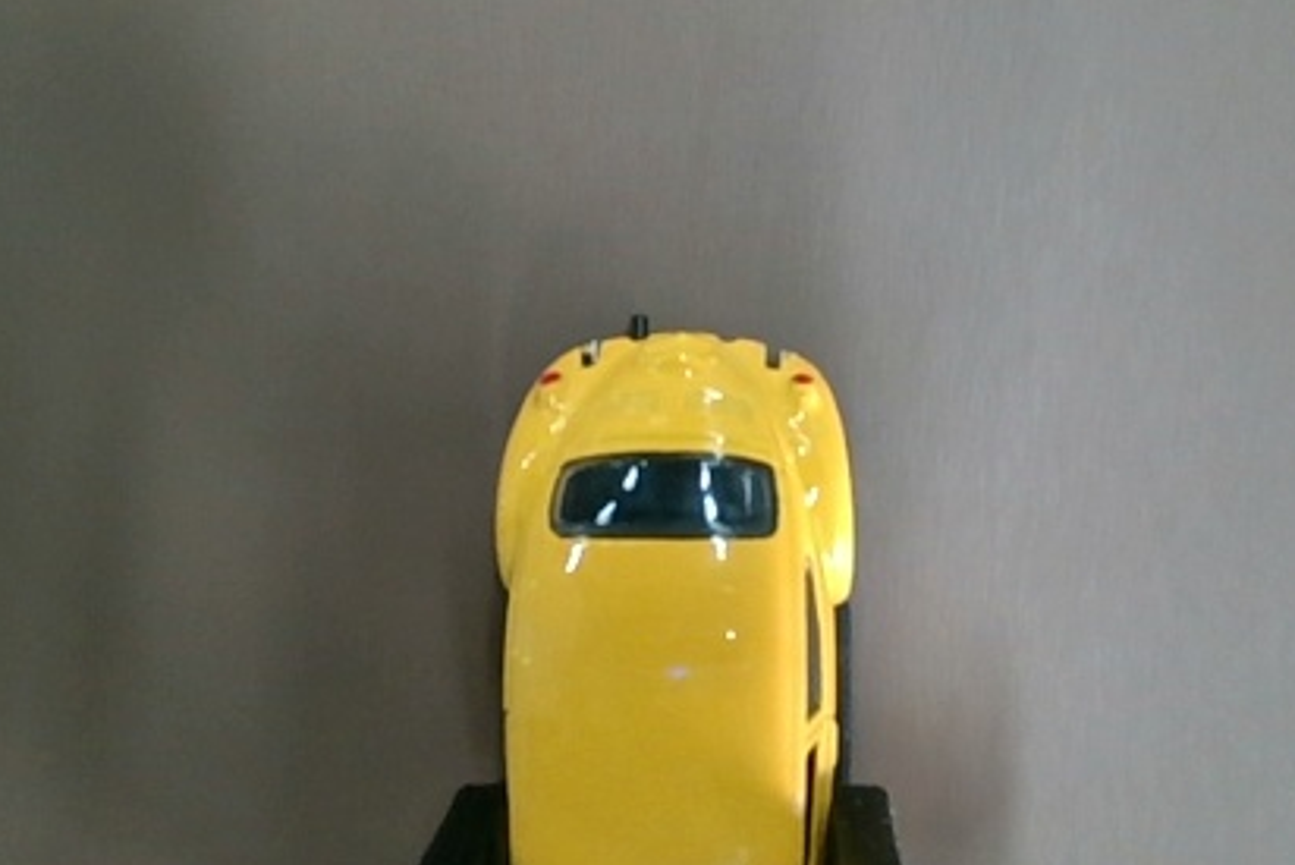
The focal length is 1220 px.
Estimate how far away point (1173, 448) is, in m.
0.168
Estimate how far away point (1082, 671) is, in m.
0.167
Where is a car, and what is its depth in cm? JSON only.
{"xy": [677, 489], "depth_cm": 14.0}
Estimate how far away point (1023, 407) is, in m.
0.168
